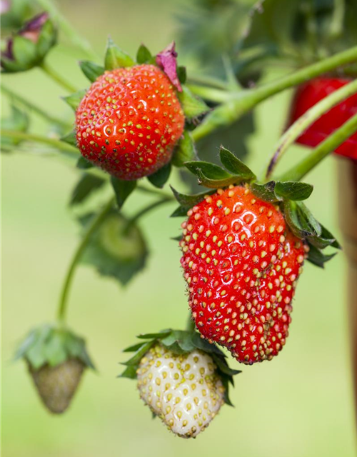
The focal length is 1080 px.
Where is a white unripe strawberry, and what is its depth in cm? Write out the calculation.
Location: (180, 388)
Opposite edges: (147, 352), (210, 421)
Span in pixels = sqrt((210 - 147)^2 + (421 - 352)^2) = 93 px
True span: about 2.1 cm
Distance = focal length * true span / span in pixels = 1080 * 2.1 / 93 = 24.4 cm
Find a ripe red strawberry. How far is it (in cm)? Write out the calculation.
Location: (241, 273)
Opposite edges: (228, 188), (254, 361)
Span in pixels = sqrt((254 - 228)^2 + (361 - 188)^2) = 175 px
True span: about 3.7 cm
Distance = focal length * true span / span in pixels = 1080 * 3.7 / 175 = 22.8 cm
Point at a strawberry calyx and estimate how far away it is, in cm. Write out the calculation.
Location: (265, 193)
Opposite edges: (185, 162), (340, 246)
Span in pixels = sqrt((340 - 185)^2 + (246 - 162)^2) = 176 px
True span: about 3.7 cm
Distance = focal length * true span / span in pixels = 1080 * 3.7 / 176 = 22.7 cm
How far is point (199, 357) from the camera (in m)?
0.243
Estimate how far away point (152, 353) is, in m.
0.245
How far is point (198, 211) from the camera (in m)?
0.234
